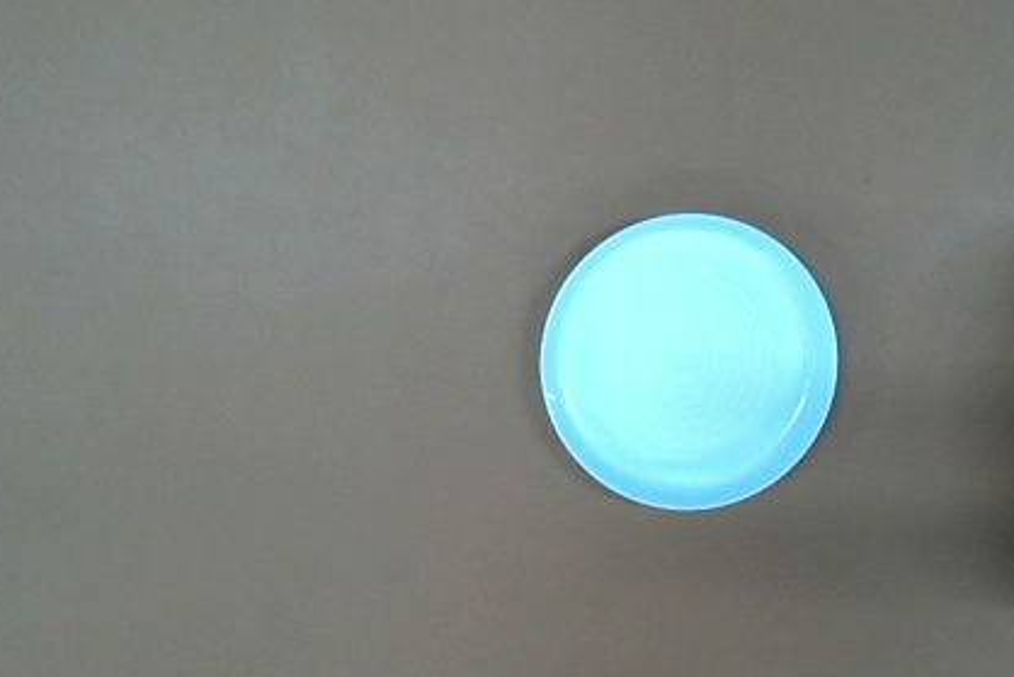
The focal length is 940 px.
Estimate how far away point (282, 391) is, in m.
0.606
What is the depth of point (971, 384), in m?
0.609
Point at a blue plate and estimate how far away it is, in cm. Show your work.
Location: (690, 338)
Endpoints: (542, 361), (838, 361)
Size in pixels = 838 − 542 = 296 px
Actual size ≈ 18.6 cm
Distance = focal length × actual size / size in pixels = 940 × 18.6 / 296 = 59.1 cm
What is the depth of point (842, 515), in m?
0.619
